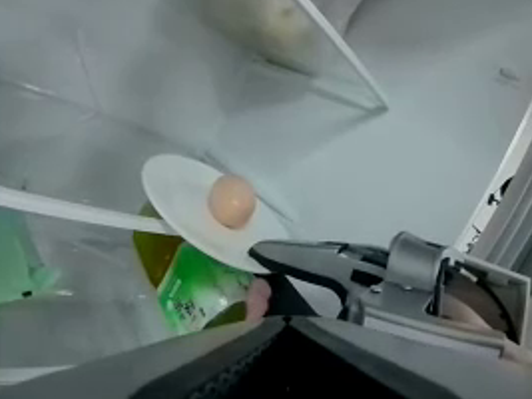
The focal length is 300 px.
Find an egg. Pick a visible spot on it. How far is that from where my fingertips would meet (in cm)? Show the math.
Where the fingertips would meet: at (311, 308), depth ≈ 11.0 cm
Egg: at (234, 202), depth ≈ 25.1 cm
Ahead = object depth - fingertip depth = 25.1 - 11.0 = 14.1 cm
Right of the fingertips ≈ -5.6 cm
Down from the fingertips ≈ -2.6 cm
Straight-line distance = sqrt(ahead^2 + right^2 + down^2) = sqrt(14.1^2 + (-5.6)^2 + (-2.6)^2) = 15.4 cm
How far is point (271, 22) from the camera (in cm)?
32.4
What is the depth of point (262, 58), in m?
0.492
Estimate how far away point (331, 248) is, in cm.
19.7
